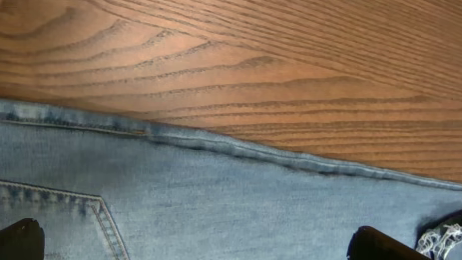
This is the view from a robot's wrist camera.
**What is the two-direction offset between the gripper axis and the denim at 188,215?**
0.8 centimetres left, then 10.6 centimetres down

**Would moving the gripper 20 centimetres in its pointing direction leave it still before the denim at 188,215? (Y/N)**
N

